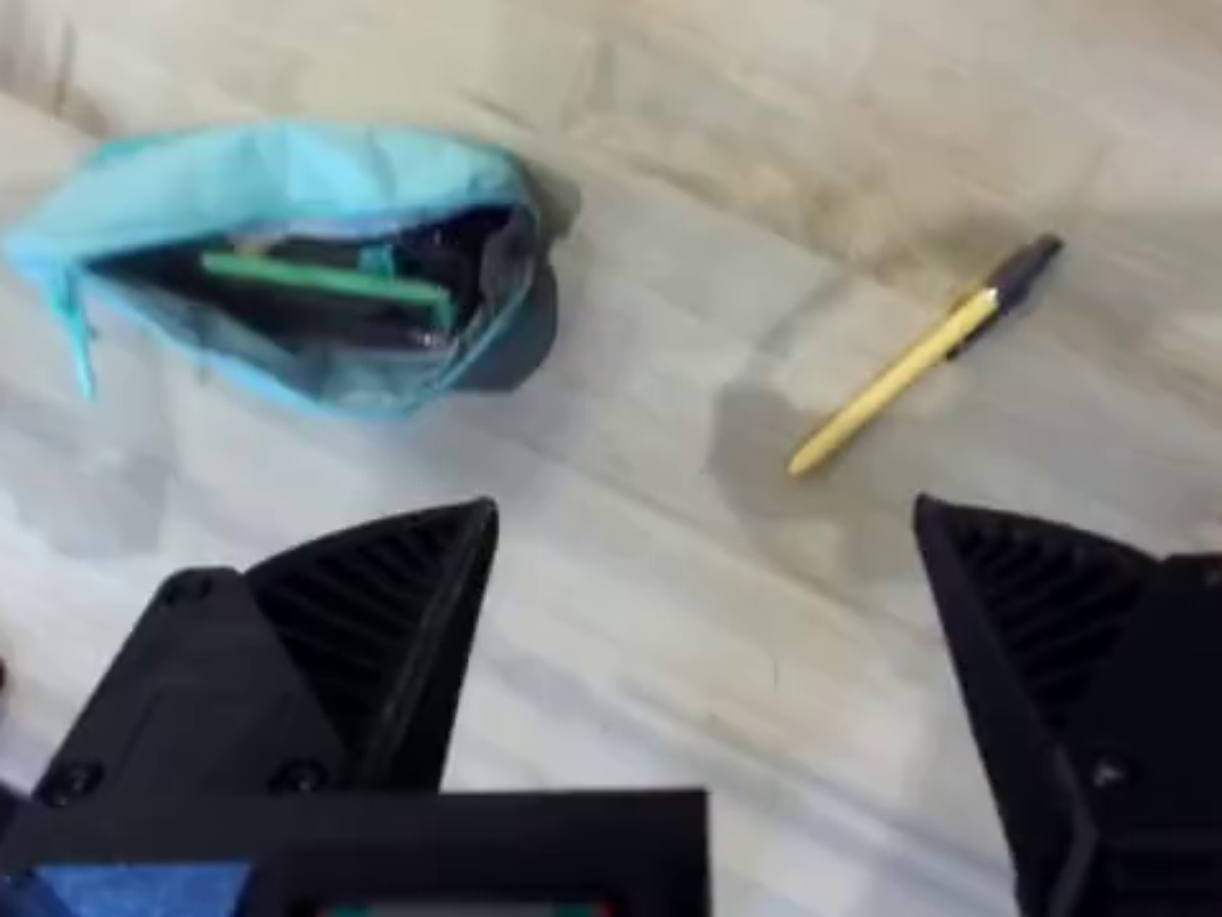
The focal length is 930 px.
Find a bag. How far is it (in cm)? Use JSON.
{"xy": [286, 255], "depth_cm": 41.7}
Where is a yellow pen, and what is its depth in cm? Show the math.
Position in the image: (917, 357)
Opposite edges: (796, 474), (1058, 240)
Apparent size = sqrt((1058 - 796)**2 + (474 - 240)**2) = 351 px
Physical size ~ 14.5 cm
Distance from the camera = focal length * physical size / apparent size = 930 * 14.5 / 351 = 38.4 cm
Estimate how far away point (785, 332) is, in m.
0.411
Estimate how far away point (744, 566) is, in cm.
43.3
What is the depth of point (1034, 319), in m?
0.392
